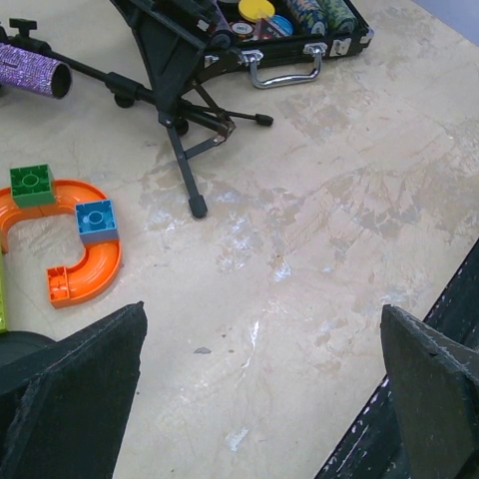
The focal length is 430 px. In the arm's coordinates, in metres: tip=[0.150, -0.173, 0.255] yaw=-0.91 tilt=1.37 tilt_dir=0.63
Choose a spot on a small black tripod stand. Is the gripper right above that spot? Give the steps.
Small black tripod stand: at (172, 37)
Going straight down, the gripper lands at: (215, 418)
Gap right in the picture ≈ -0.074 m
Gap up in the picture ≈ 0.301 m
Picture right, in the arm's axes = (cos(yaw), sin(yaw)) = (cos(-0.91), sin(-0.91)) = (0.614, -0.790)
Picture up, in the arm's axes = (-sin(yaw), cos(yaw)) = (0.790, 0.614)
Move = gap right × picture right + gap up × picture up = -0.074 × (0.614, -0.790) + 0.301 × (0.790, 0.614) = (0.192, 0.243) m
New position = tip + move = (0.150, -0.173) + (0.192, 0.243) = (0.342, 0.070) m
Length of the move = √(0.192² + 0.243²) = 0.310 m
Lined up (within 0.02 m)? 0.310 ≥ 0.02, so no
